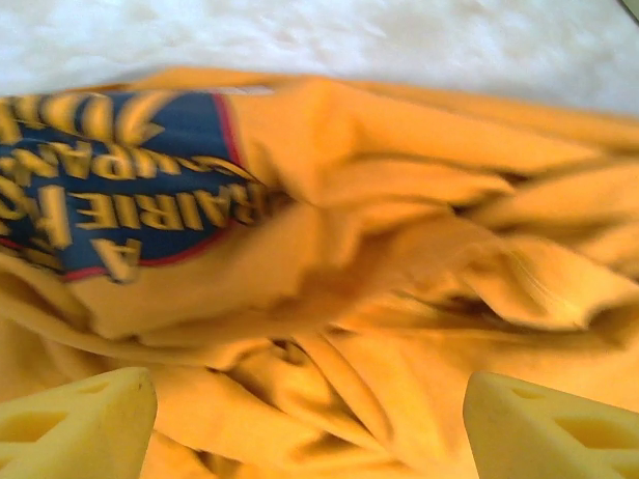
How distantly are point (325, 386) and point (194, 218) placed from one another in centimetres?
10.2

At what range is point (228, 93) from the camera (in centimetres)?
17.5

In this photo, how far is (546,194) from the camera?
0.178 meters

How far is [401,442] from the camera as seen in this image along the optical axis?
0.190 m

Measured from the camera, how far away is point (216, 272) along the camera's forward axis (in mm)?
184

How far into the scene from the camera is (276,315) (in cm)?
18.7

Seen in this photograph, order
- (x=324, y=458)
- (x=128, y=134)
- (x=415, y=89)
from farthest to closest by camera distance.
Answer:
(x=415, y=89), (x=324, y=458), (x=128, y=134)

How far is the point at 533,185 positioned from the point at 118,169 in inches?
7.26

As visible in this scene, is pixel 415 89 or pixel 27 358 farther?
pixel 415 89

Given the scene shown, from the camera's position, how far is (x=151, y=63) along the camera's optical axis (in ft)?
0.870

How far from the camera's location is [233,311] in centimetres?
18.6

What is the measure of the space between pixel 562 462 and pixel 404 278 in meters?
0.115

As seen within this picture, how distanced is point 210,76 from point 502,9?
0.795 feet

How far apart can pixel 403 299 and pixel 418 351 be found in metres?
0.026

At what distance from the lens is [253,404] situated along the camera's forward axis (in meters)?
0.185

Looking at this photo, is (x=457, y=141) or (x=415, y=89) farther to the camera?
(x=415, y=89)

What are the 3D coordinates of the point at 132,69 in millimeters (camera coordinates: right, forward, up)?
(-123, 262, 111)

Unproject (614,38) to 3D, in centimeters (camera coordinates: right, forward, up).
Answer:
(24.1, 33.8, 16.4)

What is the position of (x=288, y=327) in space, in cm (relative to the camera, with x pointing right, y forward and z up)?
(-1.4, 18.4, -4.0)

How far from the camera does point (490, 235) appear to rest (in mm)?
164

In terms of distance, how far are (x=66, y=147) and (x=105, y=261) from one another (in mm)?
54

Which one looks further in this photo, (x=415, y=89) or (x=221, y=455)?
(x=415, y=89)

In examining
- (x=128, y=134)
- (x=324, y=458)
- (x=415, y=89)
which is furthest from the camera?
(x=415, y=89)
